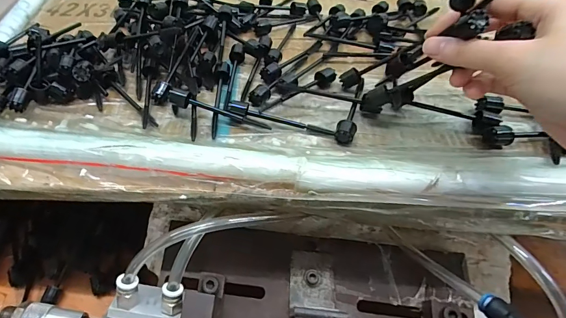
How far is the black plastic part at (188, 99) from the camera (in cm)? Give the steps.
Edge pixels: (167, 99), (270, 126)
Physical span ≈ 8.7 cm
Apparent span = √((270 - 167)² + (126 - 99)²) = 106 px
Focal length ≈ 370 px
Depth = focal length × physical span / apparent span = 370 × 8.7 / 106 = 30.4 cm
